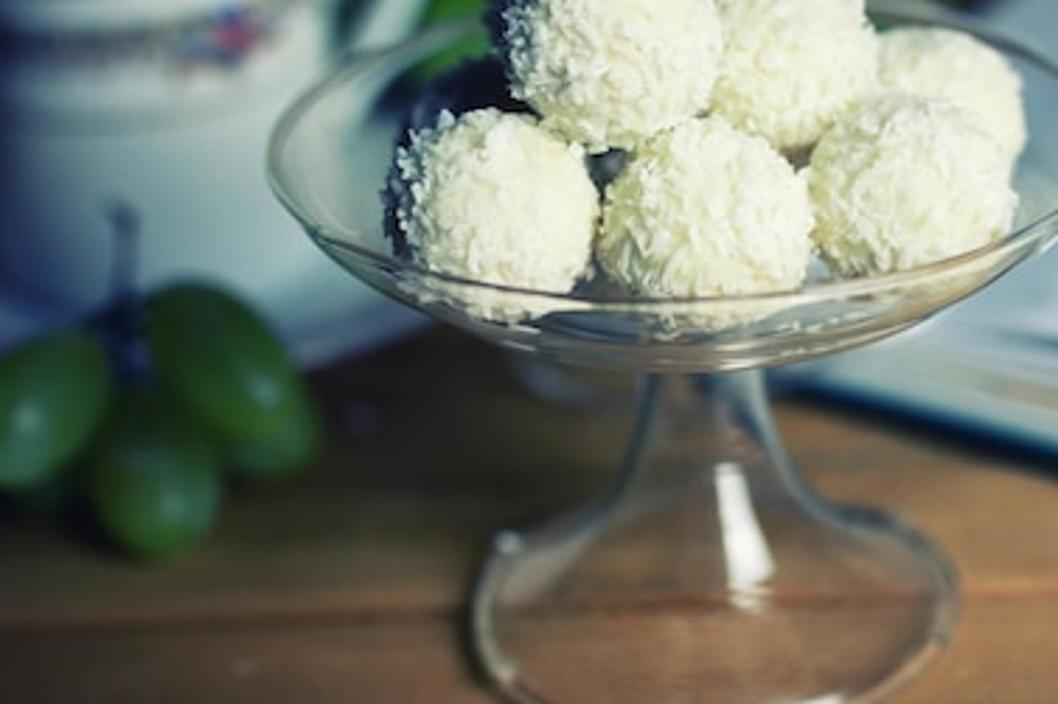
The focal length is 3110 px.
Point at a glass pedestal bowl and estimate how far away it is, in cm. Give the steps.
Pixel: (708, 447)
Opposite edges: (397, 51), (876, 699)
Apparent size = sqrt((876 - 397)^2 + (699 - 51)^2) = 806 px
Actual size ≈ 11.9 cm
Depth = focal length * actual size / apparent size = 3110 * 11.9 / 806 = 45.9 cm
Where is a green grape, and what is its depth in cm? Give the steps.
Pixel: (231, 371)
Opposite edges: (152, 293), (312, 455)
Apparent size = sqrt((312 - 152)^2 + (455 - 293)^2) = 228 px
Actual size ≈ 3.5 cm
Depth = focal length * actual size / apparent size = 3110 * 3.5 / 228 = 47.7 cm
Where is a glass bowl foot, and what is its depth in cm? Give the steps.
Pixel: (708, 590)
Opposite edges: (472, 607), (949, 573)
Apparent size = sqrt((949 - 472)^2 + (607 - 573)^2) = 478 px
Actual size ≈ 7.2 cm
Depth = focal length * actual size / apparent size = 3110 * 7.2 / 478 = 46.8 cm
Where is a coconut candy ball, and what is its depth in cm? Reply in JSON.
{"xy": [610, 35], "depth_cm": 39.7}
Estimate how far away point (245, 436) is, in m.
0.480
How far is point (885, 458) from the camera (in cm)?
50.2
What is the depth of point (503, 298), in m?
0.399
